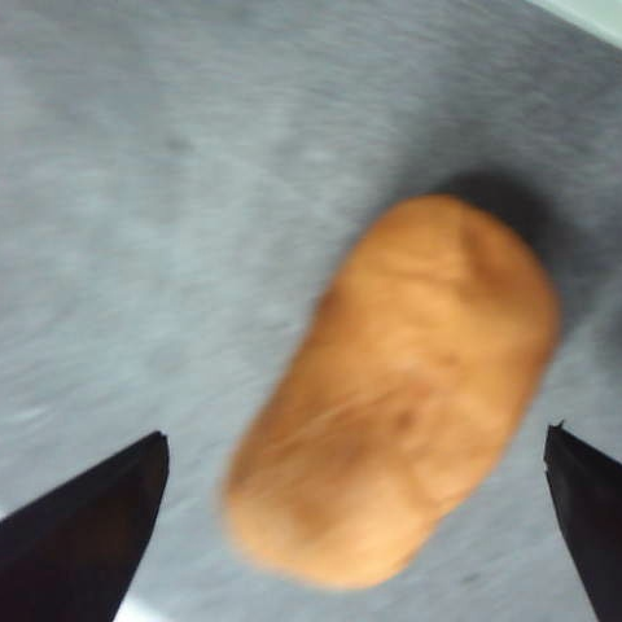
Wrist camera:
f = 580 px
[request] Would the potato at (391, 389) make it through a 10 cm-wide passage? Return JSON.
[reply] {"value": true}
